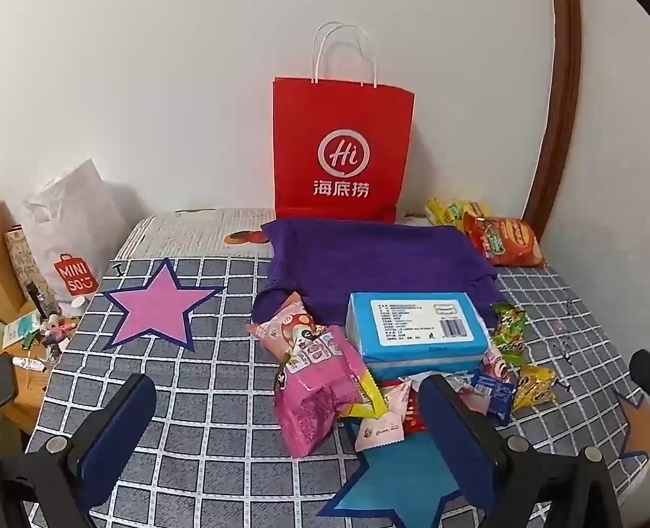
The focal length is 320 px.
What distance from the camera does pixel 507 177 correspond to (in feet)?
2.288

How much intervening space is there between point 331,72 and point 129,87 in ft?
1.275

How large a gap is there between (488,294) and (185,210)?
23.60 inches

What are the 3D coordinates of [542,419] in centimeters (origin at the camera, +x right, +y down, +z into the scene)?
(27.5, 18.0, 28.3)

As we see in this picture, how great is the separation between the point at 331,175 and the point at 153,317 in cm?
35.5

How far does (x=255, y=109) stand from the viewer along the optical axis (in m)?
0.536

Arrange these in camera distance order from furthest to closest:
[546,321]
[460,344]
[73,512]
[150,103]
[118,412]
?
1. [150,103]
2. [546,321]
3. [460,344]
4. [118,412]
5. [73,512]

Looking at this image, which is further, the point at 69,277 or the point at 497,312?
the point at 69,277

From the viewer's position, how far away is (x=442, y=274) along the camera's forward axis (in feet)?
1.653

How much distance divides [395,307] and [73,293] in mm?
629

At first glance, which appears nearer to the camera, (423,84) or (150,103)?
(150,103)

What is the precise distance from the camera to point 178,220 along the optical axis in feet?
1.914

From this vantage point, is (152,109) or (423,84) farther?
(423,84)

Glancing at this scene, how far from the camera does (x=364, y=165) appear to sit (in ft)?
1.678

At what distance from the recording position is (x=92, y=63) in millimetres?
399

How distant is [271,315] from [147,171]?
1.425 feet

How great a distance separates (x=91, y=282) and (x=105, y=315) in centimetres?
21.8

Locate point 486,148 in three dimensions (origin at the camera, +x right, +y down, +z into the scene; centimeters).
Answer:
(39.0, -27.7, 64.6)

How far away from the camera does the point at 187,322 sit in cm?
37.2

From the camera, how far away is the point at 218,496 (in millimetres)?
202

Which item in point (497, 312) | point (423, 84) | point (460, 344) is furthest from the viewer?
point (423, 84)

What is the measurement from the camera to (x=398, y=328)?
0.322 m

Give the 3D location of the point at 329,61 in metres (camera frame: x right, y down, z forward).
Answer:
(0.019, -0.378, 0.503)
